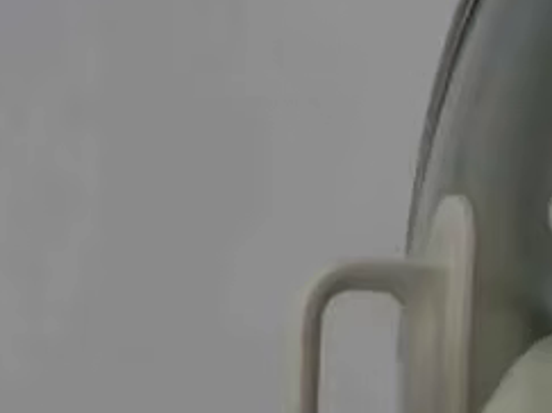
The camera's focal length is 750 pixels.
Distance between the surface at (332, 221) and the surface at (146, 46) please
Report lengths in centimeters. Answer in a sentence.

The distance from the surface at (332, 221) to the surface at (146, 46) is 17.2 centimetres.

How far apart are the surface at (57, 377) and the surface at (169, 352) in real space, point to point? Report lengths in centimeters. Answer in a sentence.

The distance of the surface at (57, 377) from the surface at (169, 352) is about 8.1 centimetres.

is the surface at (332, 221) closer than 80 centimetres to the camera
Write 1 for yes and 0 for no.

1

